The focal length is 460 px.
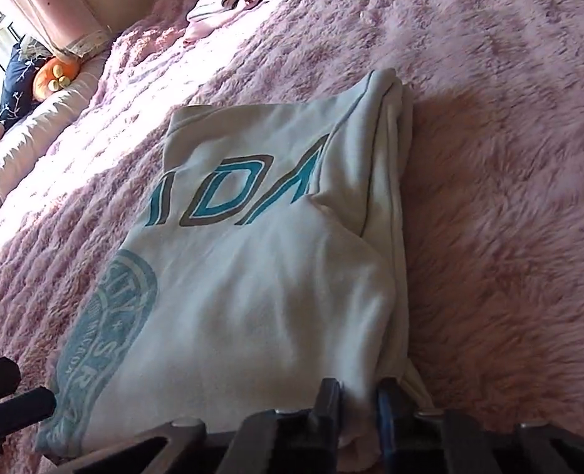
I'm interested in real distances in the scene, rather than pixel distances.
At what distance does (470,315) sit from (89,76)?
69.40 inches

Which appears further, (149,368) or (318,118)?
(318,118)

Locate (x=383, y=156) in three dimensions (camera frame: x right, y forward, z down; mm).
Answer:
(50, 255, -45)

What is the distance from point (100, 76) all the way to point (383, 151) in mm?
1646

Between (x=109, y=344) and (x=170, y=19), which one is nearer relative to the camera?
(x=109, y=344)

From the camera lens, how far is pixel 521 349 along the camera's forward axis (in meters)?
0.156

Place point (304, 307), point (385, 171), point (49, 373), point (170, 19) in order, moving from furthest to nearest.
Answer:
point (170, 19) → point (49, 373) → point (385, 171) → point (304, 307)

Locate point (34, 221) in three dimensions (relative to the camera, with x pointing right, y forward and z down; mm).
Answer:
(-457, 740, -35)

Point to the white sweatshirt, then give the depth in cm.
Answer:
(264,288), 18.6 cm

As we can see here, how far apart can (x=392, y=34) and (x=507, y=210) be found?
327 millimetres

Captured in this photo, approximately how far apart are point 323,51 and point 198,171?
24.7 centimetres

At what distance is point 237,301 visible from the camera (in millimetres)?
191

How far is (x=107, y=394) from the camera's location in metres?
0.195

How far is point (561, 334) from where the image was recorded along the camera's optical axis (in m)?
0.149

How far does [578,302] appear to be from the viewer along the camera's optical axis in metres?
0.153

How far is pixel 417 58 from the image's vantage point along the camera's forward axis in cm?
37.9

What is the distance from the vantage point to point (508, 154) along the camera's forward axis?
23.4 cm

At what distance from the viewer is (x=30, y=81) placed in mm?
1611
